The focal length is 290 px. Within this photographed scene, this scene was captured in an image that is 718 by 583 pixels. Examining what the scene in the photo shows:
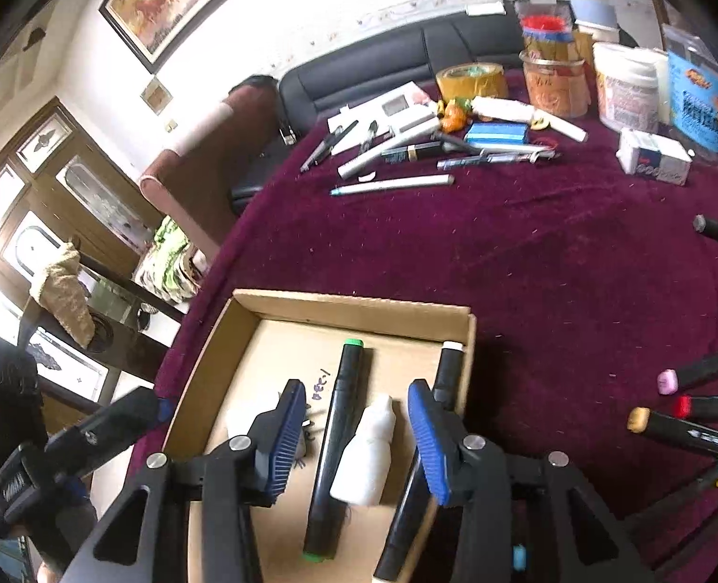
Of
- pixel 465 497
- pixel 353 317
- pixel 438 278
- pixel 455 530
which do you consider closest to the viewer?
pixel 465 497

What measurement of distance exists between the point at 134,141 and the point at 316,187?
286.8cm

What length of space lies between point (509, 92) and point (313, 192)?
33.9cm

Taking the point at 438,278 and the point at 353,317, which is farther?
the point at 438,278

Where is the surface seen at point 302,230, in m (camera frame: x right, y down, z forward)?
(-0.064, -0.069, 0.323)

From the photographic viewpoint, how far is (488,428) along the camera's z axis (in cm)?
13.6

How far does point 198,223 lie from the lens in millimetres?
1135

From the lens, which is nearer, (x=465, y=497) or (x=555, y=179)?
(x=465, y=497)

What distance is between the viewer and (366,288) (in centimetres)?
23.2

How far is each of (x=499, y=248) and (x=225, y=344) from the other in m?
0.24

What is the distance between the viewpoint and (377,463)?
12.7cm

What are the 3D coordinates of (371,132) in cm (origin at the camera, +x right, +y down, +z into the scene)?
(1.8, -24.1, 39.6)

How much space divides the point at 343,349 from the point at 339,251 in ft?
0.38

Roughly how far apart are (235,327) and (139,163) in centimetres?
313.5

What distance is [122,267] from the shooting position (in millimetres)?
2182

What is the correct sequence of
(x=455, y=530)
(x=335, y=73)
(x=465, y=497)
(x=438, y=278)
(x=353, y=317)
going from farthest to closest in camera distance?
(x=335, y=73)
(x=438, y=278)
(x=353, y=317)
(x=455, y=530)
(x=465, y=497)

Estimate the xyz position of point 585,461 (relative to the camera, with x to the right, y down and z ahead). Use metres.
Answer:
(0.120, 0.087, 0.098)

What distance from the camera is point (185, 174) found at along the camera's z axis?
3.342 feet

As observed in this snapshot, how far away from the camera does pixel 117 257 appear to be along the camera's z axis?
7.034 ft

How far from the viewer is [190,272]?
1.40 metres

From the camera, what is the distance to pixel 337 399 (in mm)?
167

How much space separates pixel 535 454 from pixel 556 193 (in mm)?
205
